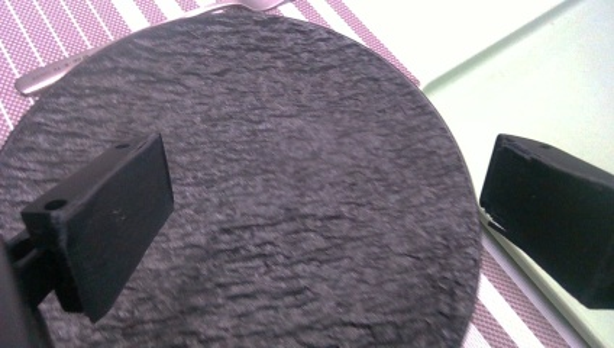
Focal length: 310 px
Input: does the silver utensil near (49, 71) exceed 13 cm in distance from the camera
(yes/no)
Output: Yes.
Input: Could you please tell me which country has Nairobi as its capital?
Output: Nairobi is the capital of Kenya.
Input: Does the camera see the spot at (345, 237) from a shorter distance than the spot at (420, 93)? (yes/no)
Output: Yes.
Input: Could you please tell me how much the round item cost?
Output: I'm sorry, but the photo doesn't show what it cost.
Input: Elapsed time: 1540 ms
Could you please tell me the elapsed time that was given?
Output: The elapsed time given was 1540 ms.
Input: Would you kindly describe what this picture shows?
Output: A round, dark, textured plate or mat lies on a striped cloth beside a metal utensil and a pale tray-like object, with two black gripper fingers in view.
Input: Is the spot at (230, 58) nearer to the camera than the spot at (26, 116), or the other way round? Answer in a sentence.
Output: The closer one is the spot at (26, 116).
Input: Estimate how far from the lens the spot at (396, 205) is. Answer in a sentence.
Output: It's about 15.7 cm away.
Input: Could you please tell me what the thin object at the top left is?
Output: It is a metal utensil, partly hidden by the round object.
